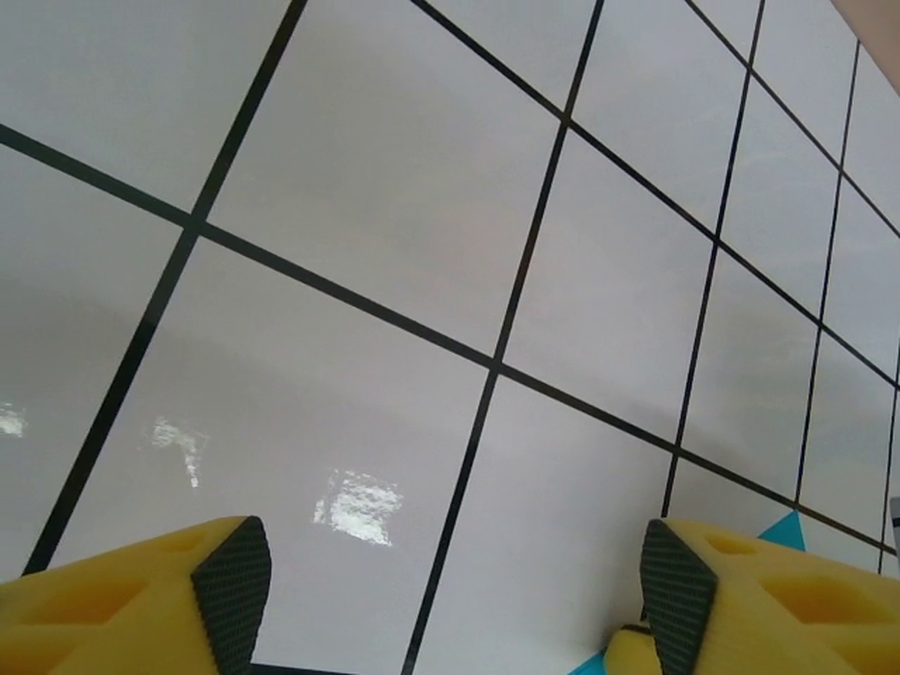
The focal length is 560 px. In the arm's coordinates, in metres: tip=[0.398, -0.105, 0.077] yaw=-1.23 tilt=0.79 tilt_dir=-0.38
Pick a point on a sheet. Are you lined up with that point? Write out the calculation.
Sheet: at (781, 532)
Spot straight below the gripper: (313, 488)
Gap right in the image ~ 0.234 m
Gap up in the image ~ -0.043 m
Image right, in the arm's axes = (cos(yaw), sin(yaw)) = (cos(-1.23), sin(-1.23)) = (0.334, -0.942)
Image up, in the arm's axes = (-sin(yaw), cos(yaw)) = (0.942, 0.334)
Move = gap right * image right + gap up * image up = 0.234 * (0.334, -0.942) + (-0.043) * (0.942, 0.334) = (0.038, -0.235) m
Goal = tip + move = (0.398, -0.105) + (0.038, -0.235) = (0.436, -0.340) m
Distance to move = sqrt(0.038**2 + (-0.235)**2) = 0.238 m
Lined up (within 0.02 m)? 0.238 >= 0.02, so no
